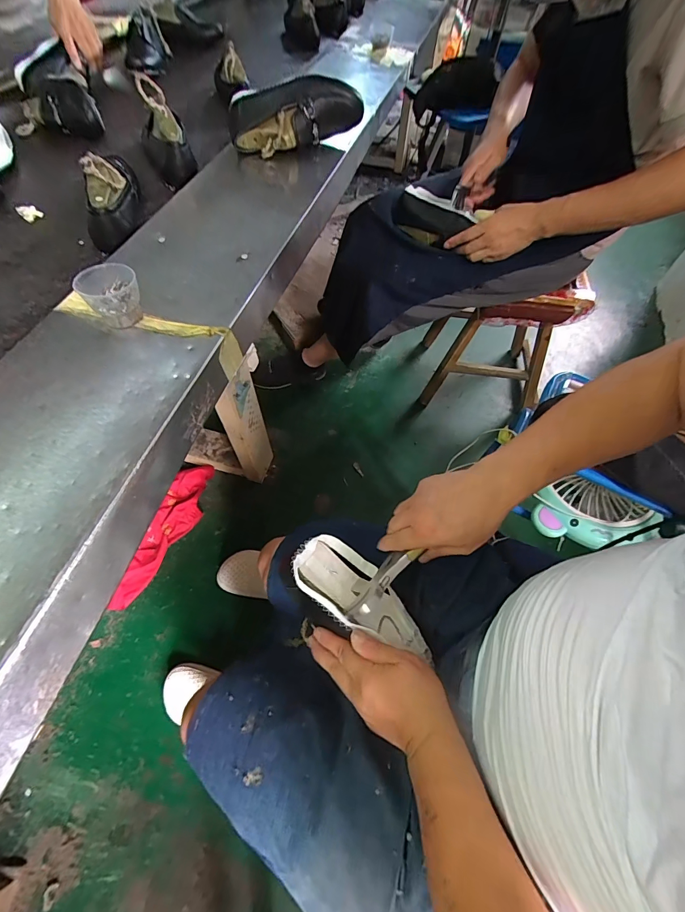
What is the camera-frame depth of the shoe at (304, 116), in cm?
66.1
